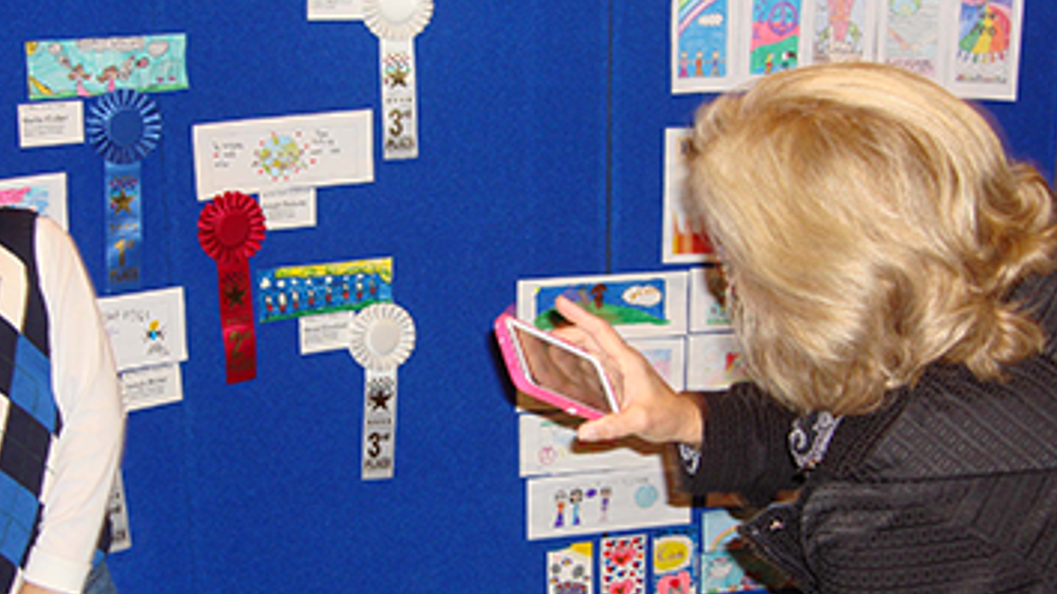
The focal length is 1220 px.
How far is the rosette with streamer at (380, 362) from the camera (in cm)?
254.5
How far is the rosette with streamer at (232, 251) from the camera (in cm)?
235.5
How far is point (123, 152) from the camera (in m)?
2.205
